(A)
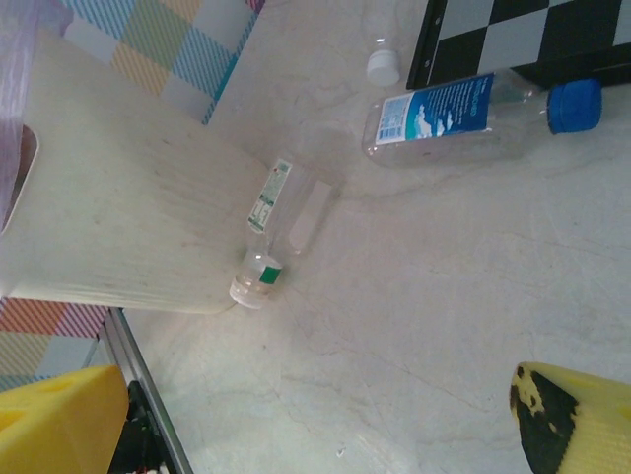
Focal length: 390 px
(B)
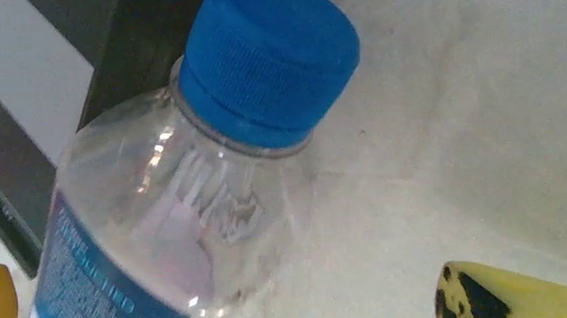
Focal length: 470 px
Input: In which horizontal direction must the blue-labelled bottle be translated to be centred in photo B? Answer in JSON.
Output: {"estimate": "right"}
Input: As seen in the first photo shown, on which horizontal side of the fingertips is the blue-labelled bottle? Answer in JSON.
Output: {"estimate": "right"}
